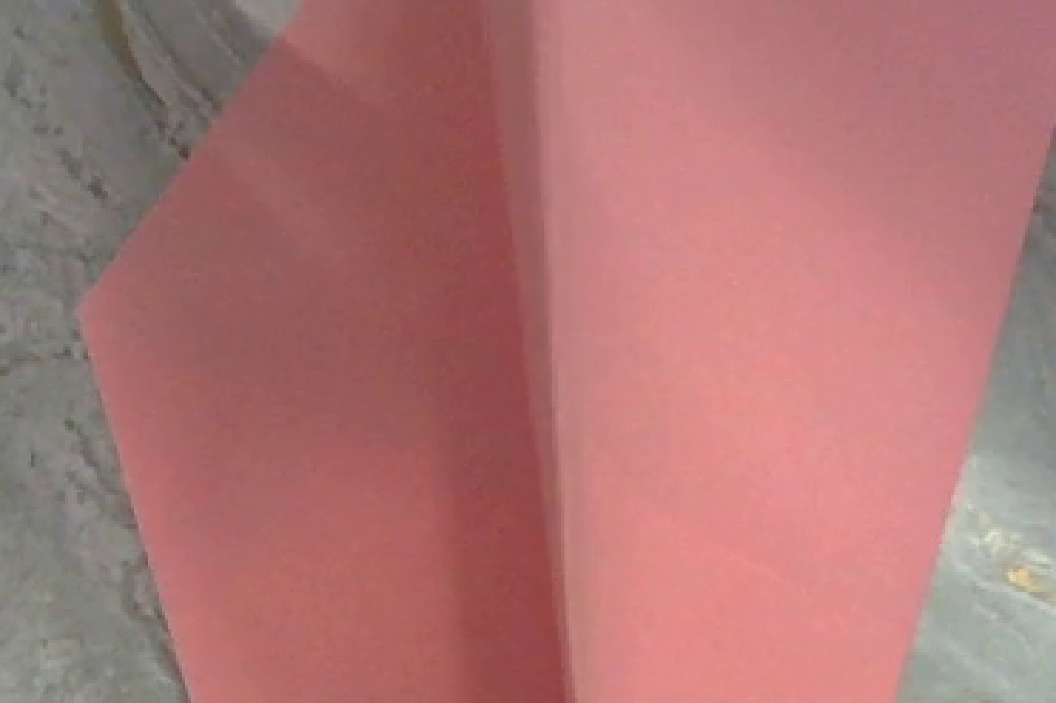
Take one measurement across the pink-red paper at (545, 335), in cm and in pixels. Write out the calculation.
Actual span ≈ 9.8 cm
Endpoints: (145, 221), (960, 454)
Apparent span = √((960 − 145)² + (454 − 221)²) = 848 px
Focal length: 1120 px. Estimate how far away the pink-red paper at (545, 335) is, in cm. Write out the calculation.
Distance from the camera = focal length × actual span / apparent span = 1120 × 9.8 / 848 = 12.9 cm
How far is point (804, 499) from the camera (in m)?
0.124
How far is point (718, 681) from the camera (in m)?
0.114
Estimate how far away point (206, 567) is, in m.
0.113
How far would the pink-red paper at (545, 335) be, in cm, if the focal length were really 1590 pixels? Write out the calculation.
Distance from the camera = focal length × actual span / apparent span = 1590 × 9.8 / 848 = 18.4 cm
